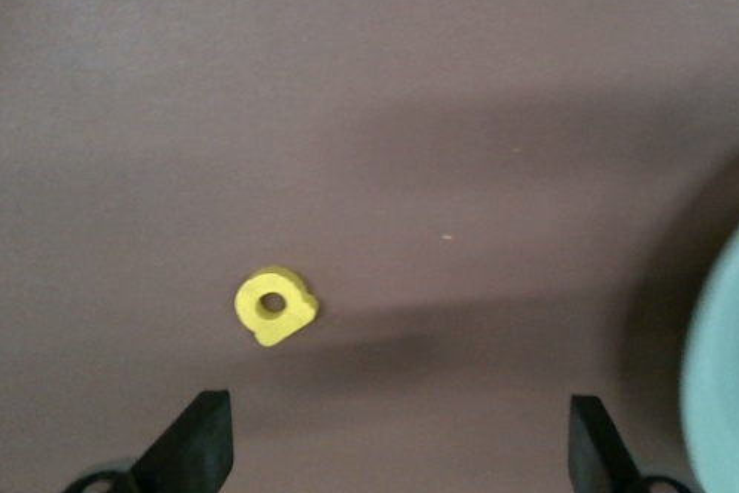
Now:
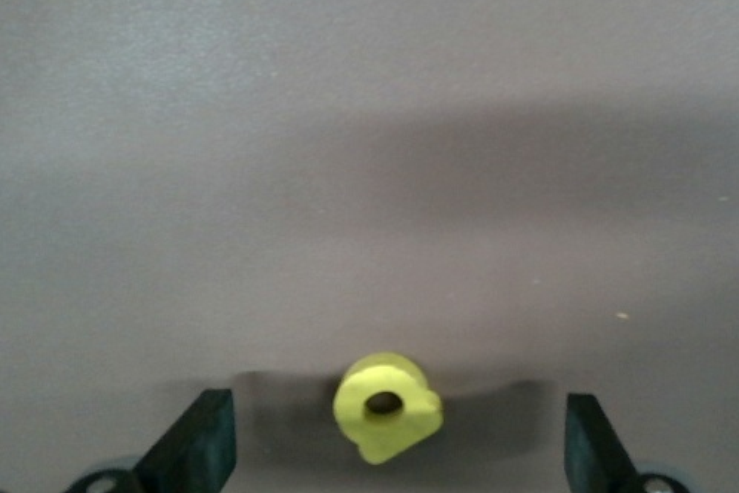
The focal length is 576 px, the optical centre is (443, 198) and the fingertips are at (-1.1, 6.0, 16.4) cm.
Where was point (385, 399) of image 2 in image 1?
[274, 299]
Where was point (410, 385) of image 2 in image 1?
[290, 288]
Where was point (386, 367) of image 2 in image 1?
[273, 275]
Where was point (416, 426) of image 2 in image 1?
[296, 319]
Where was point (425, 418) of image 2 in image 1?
[302, 312]
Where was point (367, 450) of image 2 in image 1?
[261, 336]
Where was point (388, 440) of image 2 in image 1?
[276, 328]
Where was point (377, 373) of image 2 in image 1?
[266, 279]
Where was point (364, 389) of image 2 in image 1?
[257, 290]
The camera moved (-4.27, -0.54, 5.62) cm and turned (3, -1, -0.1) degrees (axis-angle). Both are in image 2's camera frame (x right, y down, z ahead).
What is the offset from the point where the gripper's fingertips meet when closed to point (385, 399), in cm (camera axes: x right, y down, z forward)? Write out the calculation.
Same point in image 1: (274, 299)
Lens distortion: small
Corrected for the turn = (274, 299) rotated by (-3, 1, 0.1) degrees = (283, 330)
Disparity in x = 283 − 385 = -102 px
Pixels from centre = 283 − 443 = -160 px
Depth = (focal length × move right − pixels from centre × move ahead) / disparity = (576 × (-4.27) − (-160) × 5.62) / (-102) = (-2459.52 − (-899.2)) / (-102) = -1560.32 / (-102) = 15.3 cm
Right of the camera = (x − centre x) × depth / focal length = (385 − 443) × 15.3 / 576 = -1.5 cm
Down from the camera = (y − centre y) × depth / focal length = (399 − 198) × 15.3 / 576 = 5.3 cm
Offset = (right, down, depth) − fingertips = (-1.5, 5.3, 15.3) − (-1.1, 6.0, 16.4) = (-0.4, -0.7, -1.1) cm
Between the fingers? yes
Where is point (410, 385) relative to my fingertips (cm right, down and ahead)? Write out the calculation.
Same point in image 1: (290, 288)
Lens distortion: small
Corrected for the turn = (290, 288) rotated by (-3, 1, 0.1) degrees = (299, 318)
Disparity in x = 299 − 410 = -111 px
Pixels from centre = 299 − 443 = -144 px
Depth = (focal length × move right − pixels from centre × move ahead) / disparity = (576 × (-4.27) − (-144) × 5.62) / (-111) = (-2459.52 − (-809.28)) / (-111) = -1650.24 / (-111) = 14.9 cm
Right of the camera = (x − centre x) × depth / focal length = (410 − 443) × 14.9 / 576 = -0.9 cm
Down from the camera = (y − centre y) × depth / focal length = (385 − 198) × 14.9 / 576 = 4.8 cm
Offset = (right, down, depth) − fingertips = (-0.9, 4.8, 14.9) − (-1.1, 6.0, 16.4) = (0.2, -1.2, -1.5) cm
Between the fingers? maybe
